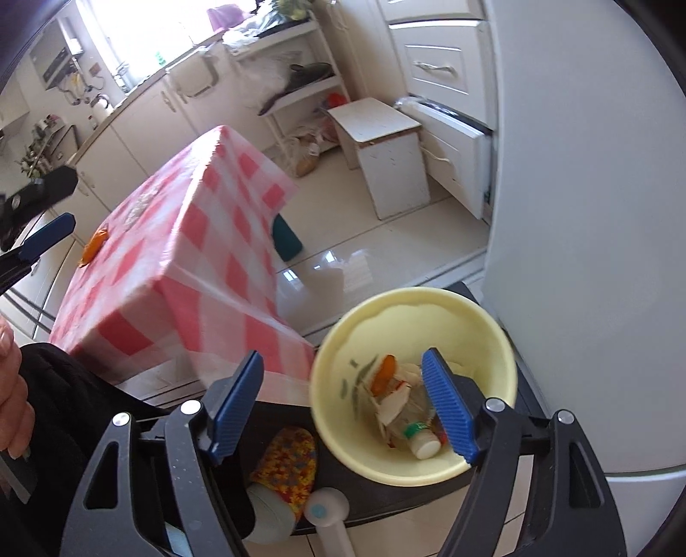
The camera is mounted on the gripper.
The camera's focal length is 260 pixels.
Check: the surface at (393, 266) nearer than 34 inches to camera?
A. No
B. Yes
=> B. Yes
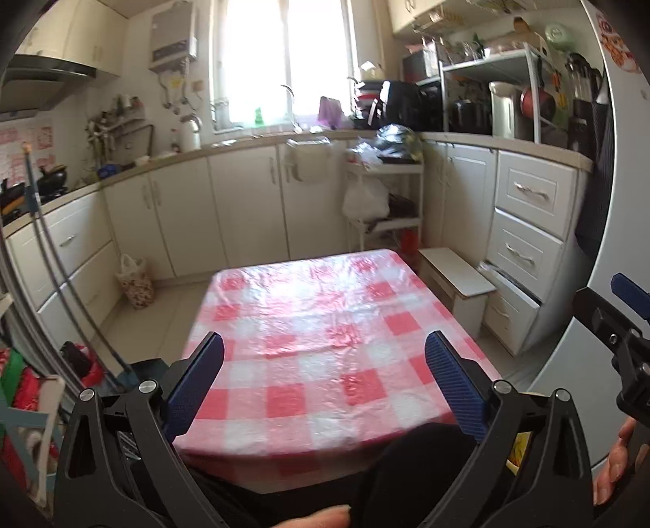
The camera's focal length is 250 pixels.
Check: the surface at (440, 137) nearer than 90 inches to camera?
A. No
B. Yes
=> B. Yes
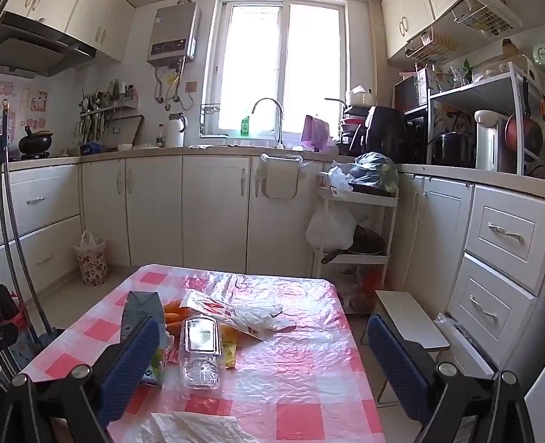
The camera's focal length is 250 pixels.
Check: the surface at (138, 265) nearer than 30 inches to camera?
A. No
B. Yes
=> A. No
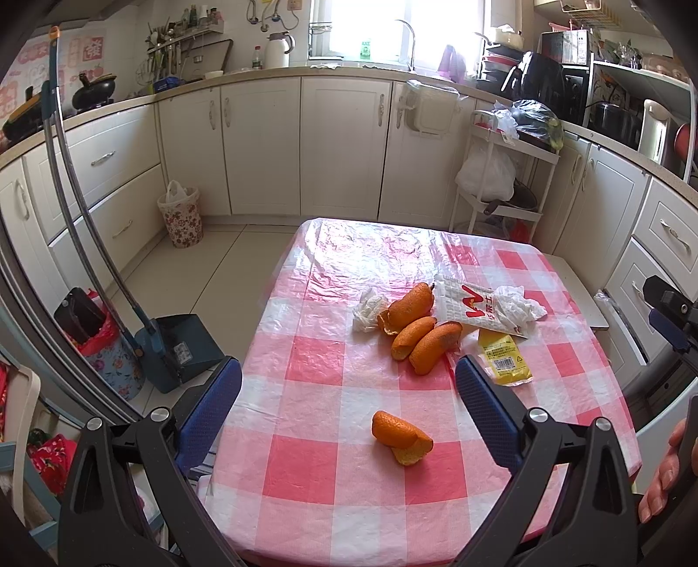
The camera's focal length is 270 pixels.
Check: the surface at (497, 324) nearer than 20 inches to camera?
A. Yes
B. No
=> A. Yes
